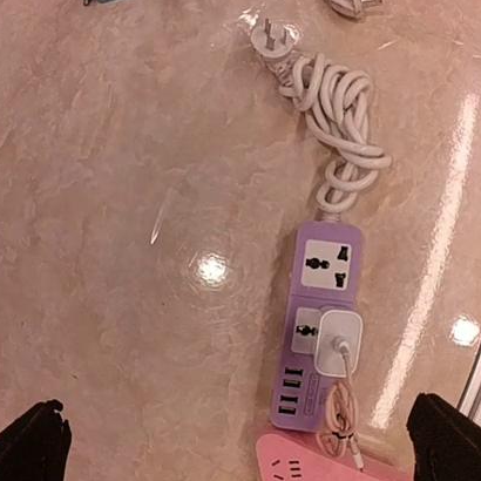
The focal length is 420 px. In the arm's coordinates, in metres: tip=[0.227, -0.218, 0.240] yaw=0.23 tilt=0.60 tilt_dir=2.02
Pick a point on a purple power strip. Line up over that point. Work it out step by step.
Purple power strip: pixel (329, 246)
Going straight down, the gripper lands at: (277, 322)
Gap right in the image: about 0.040 m
Gap up in the image: about 0.057 m
Image right, in the arm's axes = (cos(yaw), sin(yaw)) = (cos(0.23), sin(0.23)) = (0.974, 0.228)
Image up, in the arm's axes = (-sin(yaw), cos(yaw)) = (-0.228, 0.974)
Move = gap right * image right + gap up * image up = 0.040 * (0.974, 0.228) + 0.057 * (-0.228, 0.974) = (0.026, 0.065) m
New position = tip + move = (0.227, -0.218) + (0.026, 0.065) = (0.253, -0.153) m
Length of the move = sqrt(0.026^2 + 0.065^2) = 0.070 m
Lined up already (within 0.02 m)? 0.070 >= 0.02, so no
